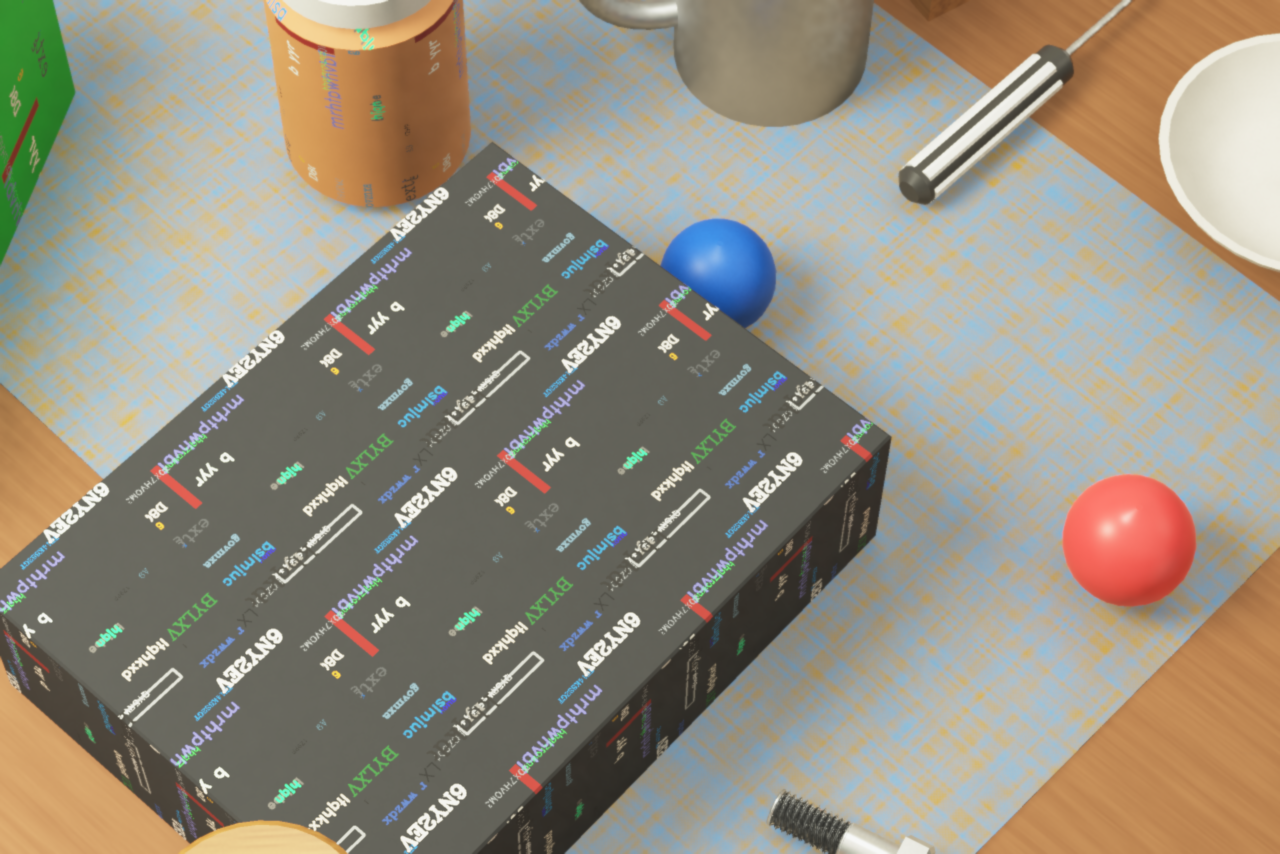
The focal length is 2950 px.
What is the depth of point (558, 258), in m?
0.89
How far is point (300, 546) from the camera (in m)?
0.84
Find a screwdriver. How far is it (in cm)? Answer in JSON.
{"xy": [993, 117], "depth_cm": 97.7}
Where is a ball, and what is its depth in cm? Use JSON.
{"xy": [724, 267], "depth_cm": 92.0}
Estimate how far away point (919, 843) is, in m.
0.84
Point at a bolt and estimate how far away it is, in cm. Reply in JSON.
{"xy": [834, 830], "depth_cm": 84.4}
